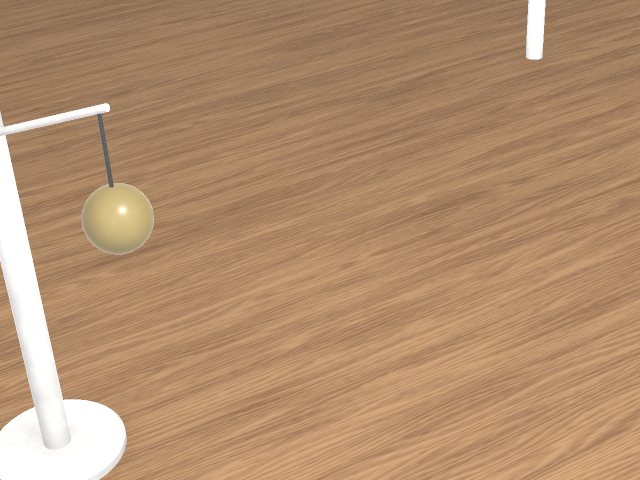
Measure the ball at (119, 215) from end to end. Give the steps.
Physical span ≈ 5.5 cm
Edge pixels: (92, 243), (142, 193)
Span in the image = sqrt((142 - 92)^2 + (243 - 193)^2) = 71 px
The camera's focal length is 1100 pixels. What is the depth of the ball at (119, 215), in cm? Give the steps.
Depth = focal length * physical span / span in the image = 1100 * 5.5 / 71 = 85.2 cm
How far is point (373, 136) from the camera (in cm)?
163.0
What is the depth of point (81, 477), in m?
1.011
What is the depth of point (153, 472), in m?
1.032
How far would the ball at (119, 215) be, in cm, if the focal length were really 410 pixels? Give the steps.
Depth = focal length * physical span / span in the image = 410 * 5.5 / 71 = 31.8 cm
